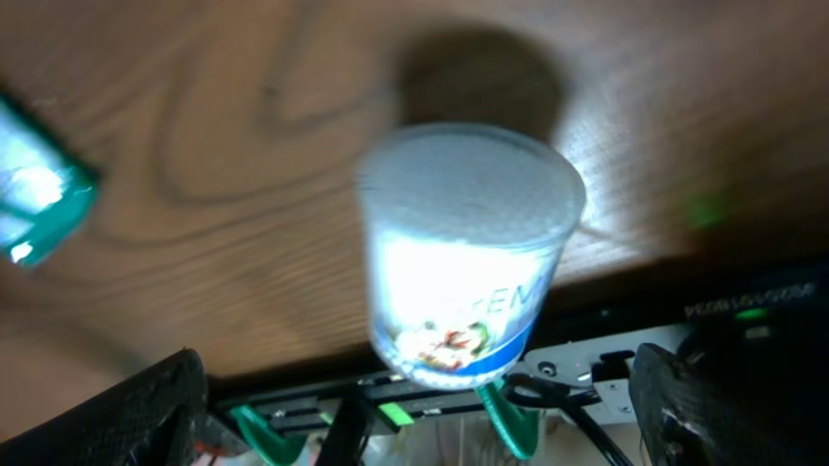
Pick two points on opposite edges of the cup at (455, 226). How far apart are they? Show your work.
True size ~ 10.8 cm
Endpoints: (394, 369), (499, 128)
Apparent size = sqrt((499 - 394)**2 + (369 - 128)**2) = 263 px
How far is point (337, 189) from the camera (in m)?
0.22
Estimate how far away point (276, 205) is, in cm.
23.7
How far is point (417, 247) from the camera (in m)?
0.13
